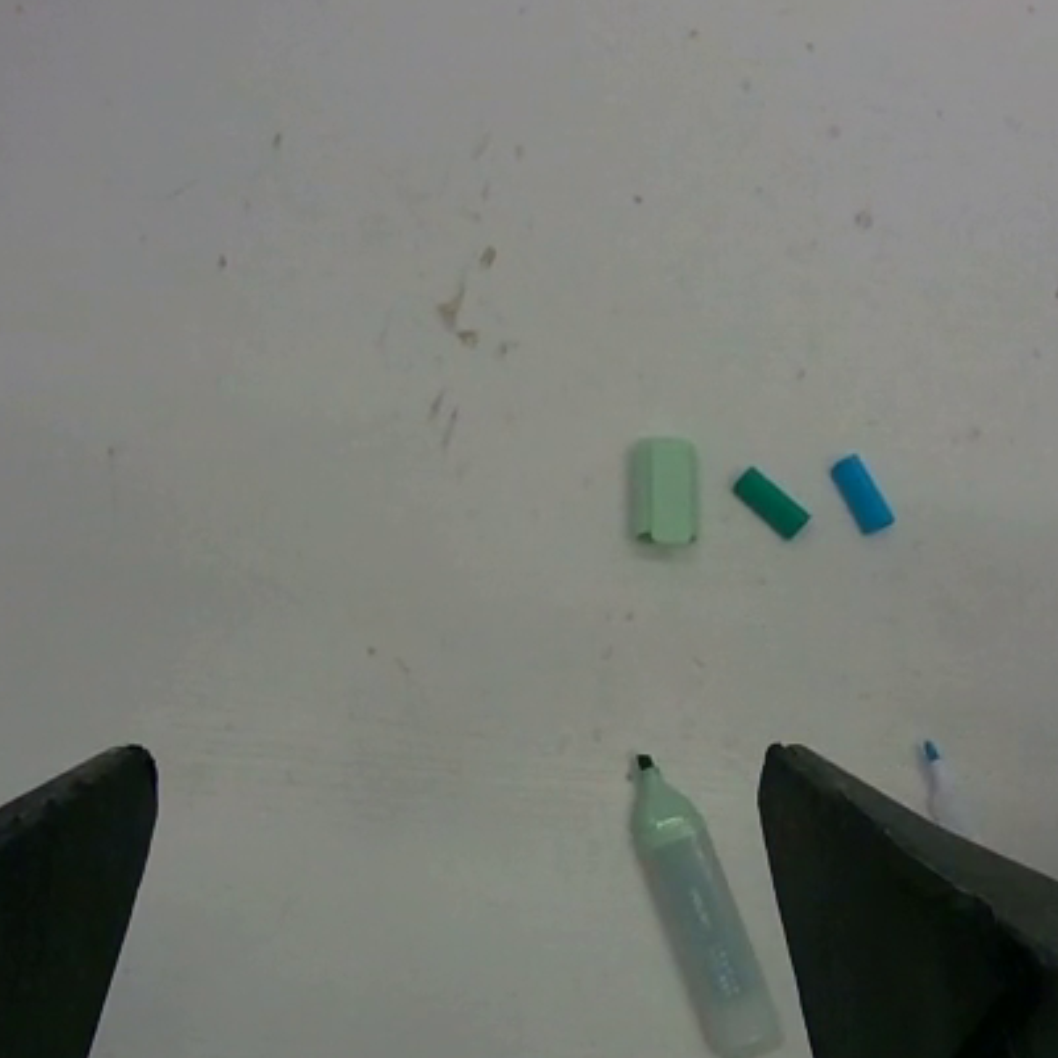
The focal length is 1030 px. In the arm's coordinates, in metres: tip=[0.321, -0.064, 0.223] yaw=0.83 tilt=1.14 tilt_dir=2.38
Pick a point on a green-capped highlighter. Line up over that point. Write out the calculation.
Green-capped highlighter: pixel (666, 829)
Going straight down, the gripper lands at: (463, 847)
Gap right in the picture: about 0.068 m
Gap up in the picture: about 0.005 m
Picture right, in the arm's axes = (cos(yaw), sin(yaw)) = (cos(0.83), sin(0.83)) = (0.675, 0.738)
Picture up, in the arm's axes = (-sin(yaw), cos(yaw)) = (-0.738, 0.675)
Move = gap right * picture right + gap up * picture up = 0.068 * (0.675, 0.738) + 0.005 * (-0.738, 0.675) = (0.042, 0.054) m
Goal = tip + move = (0.321, -0.064) + (0.042, 0.054) = (0.363, -0.010) m
Length of the move = sqrt(0.042^2 + 0.054^2) = 0.068 m
Lined up before the move (within 0.02 m)? 0.068 >= 0.02, so no
